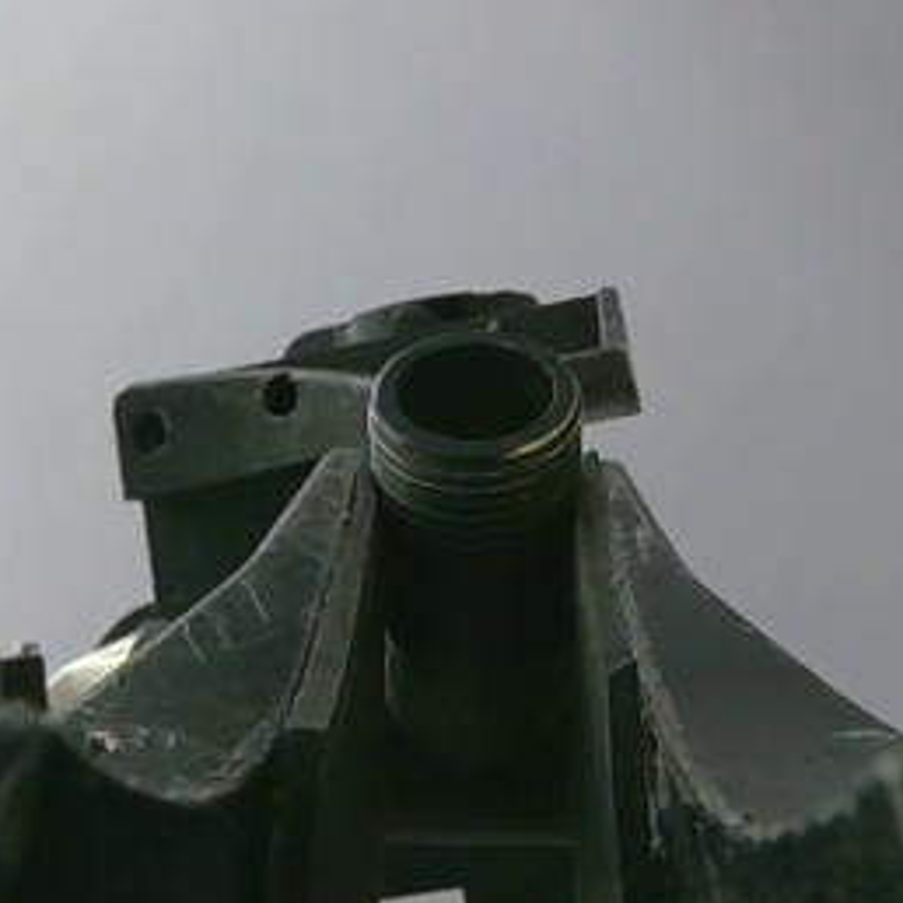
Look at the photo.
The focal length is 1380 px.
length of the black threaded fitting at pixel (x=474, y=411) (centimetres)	4.1
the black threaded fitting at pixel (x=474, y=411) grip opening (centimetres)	1.6
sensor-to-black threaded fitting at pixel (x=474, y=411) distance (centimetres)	13.5
